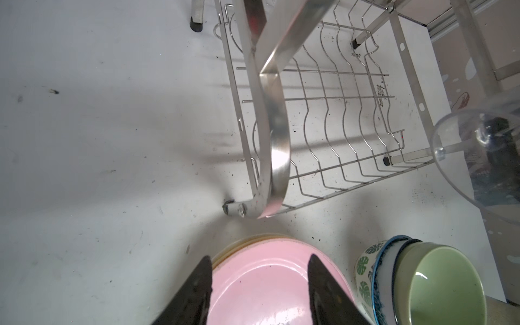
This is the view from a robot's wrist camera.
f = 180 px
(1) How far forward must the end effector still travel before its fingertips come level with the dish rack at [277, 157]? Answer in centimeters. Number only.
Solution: 1.9
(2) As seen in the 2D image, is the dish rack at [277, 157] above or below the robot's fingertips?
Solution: above
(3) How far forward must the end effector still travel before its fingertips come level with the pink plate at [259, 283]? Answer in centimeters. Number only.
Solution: 5.5
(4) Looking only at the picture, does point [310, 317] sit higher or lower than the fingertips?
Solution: lower
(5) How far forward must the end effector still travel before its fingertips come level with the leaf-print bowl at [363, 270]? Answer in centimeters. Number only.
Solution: 8.8
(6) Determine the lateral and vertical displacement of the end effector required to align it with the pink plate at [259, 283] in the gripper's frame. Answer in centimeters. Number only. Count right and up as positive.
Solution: 0.1, -10.9
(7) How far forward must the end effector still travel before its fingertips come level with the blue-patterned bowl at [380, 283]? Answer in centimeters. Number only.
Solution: 6.3
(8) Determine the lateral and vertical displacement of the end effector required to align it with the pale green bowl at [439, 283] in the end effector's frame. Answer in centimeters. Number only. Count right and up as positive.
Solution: 22.8, -14.8
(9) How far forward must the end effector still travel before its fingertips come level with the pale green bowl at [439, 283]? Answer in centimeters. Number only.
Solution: 7.5
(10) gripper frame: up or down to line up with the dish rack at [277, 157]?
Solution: up
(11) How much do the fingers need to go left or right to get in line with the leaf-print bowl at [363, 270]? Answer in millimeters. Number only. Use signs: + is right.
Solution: 137
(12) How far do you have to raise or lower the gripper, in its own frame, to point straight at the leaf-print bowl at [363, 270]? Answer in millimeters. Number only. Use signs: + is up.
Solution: -140
